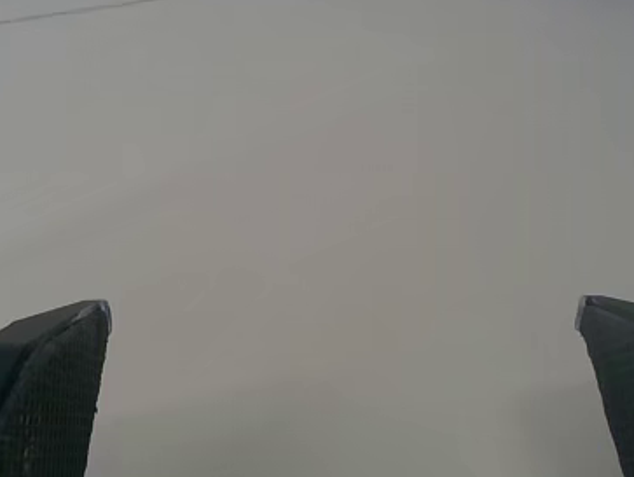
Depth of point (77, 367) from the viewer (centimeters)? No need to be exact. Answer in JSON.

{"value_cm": 9}

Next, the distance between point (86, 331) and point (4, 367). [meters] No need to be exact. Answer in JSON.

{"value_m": 0.02}

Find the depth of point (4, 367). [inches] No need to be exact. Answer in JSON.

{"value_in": 3}

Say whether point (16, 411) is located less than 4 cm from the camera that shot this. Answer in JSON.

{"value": false}

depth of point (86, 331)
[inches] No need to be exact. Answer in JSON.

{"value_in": 4}

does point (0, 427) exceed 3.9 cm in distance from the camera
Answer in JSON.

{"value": true}

